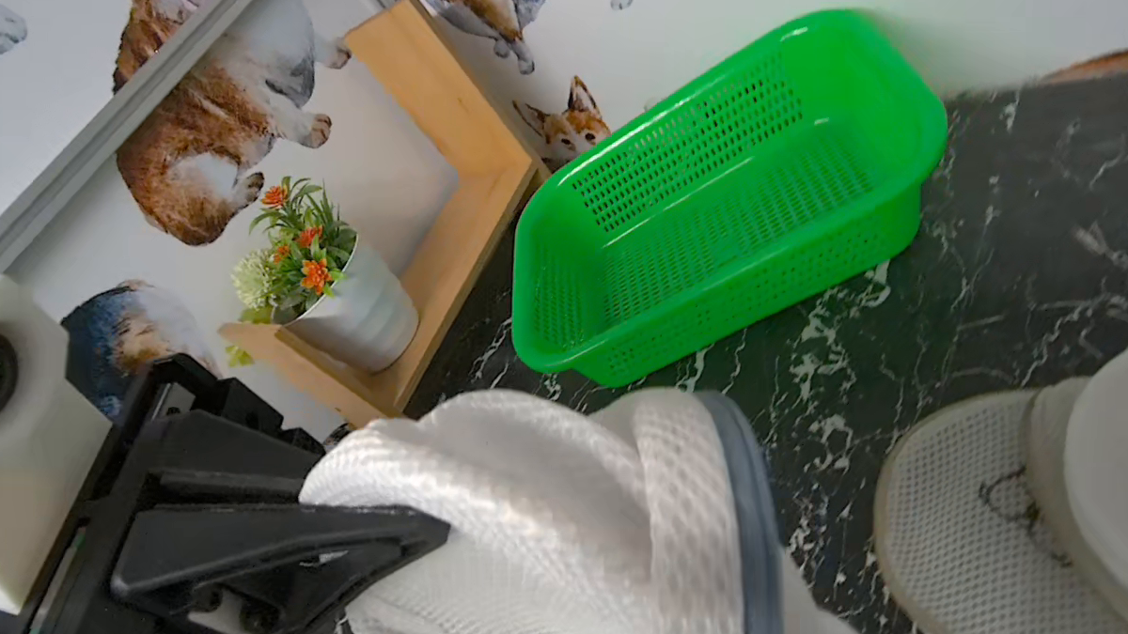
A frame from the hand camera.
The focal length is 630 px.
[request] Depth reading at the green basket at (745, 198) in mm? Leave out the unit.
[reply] 649
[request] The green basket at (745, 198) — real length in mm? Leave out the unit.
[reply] 382
